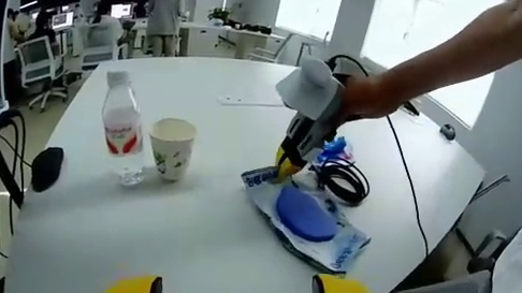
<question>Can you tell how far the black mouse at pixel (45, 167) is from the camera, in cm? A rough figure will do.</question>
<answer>Maybe 29 cm.</answer>
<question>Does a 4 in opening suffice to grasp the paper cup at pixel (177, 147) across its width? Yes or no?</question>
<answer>yes</answer>
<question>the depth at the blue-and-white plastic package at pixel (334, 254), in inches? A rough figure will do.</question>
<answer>It's about 11 in away.</answer>
